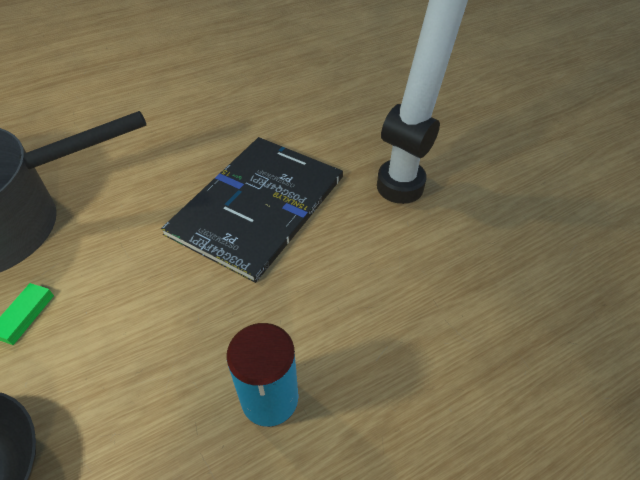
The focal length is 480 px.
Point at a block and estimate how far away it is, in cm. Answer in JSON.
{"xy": [23, 312], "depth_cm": 61.3}
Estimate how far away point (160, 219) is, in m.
0.74
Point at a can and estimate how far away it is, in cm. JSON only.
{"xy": [264, 373], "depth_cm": 45.0}
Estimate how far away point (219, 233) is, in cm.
70.0
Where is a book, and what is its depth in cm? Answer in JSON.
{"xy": [253, 207], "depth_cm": 73.4}
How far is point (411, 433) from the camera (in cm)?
53.4
